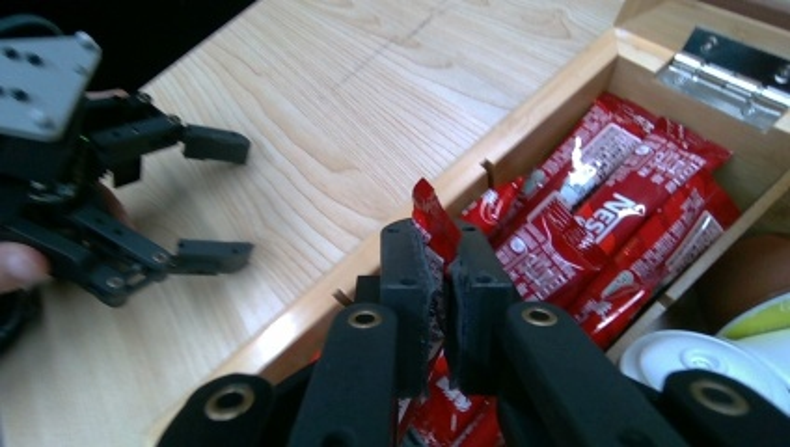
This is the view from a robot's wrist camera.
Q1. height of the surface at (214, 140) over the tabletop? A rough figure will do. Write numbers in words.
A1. three centimetres

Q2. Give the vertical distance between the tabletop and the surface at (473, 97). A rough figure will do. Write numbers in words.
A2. zero centimetres

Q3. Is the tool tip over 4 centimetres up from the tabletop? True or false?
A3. true

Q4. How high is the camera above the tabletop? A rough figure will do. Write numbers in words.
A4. twenty centimetres

